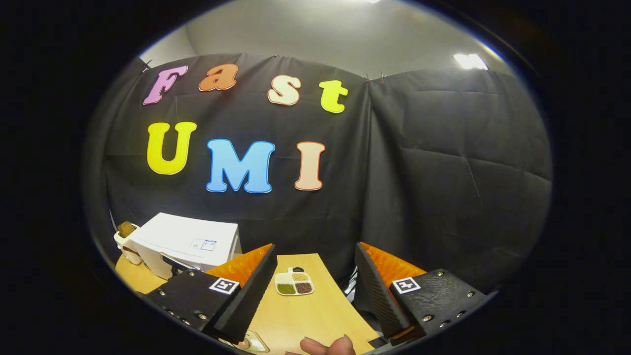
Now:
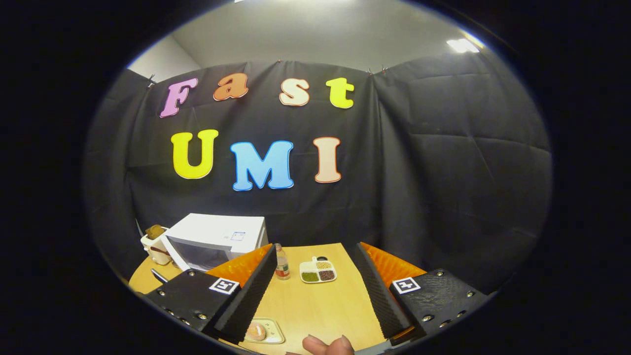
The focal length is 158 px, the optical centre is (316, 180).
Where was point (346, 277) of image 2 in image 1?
[323, 290]
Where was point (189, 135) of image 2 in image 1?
[166, 126]
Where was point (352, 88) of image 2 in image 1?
[345, 92]
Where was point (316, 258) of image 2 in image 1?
[292, 269]
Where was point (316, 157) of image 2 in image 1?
[298, 162]
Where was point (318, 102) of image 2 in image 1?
[308, 103]
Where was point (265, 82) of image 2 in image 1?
[256, 76]
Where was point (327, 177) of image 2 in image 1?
[307, 185]
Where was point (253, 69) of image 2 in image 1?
[246, 61]
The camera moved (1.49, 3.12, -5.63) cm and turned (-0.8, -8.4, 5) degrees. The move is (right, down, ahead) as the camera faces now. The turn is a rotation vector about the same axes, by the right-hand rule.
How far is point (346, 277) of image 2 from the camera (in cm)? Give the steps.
In image 1: (323, 290)
Lens distortion: too large to triangulate
Depth ≈ 52.6 cm
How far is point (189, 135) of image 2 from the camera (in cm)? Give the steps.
In image 1: (166, 126)
Lens distortion: too large to triangulate
Depth ≈ 61.6 cm
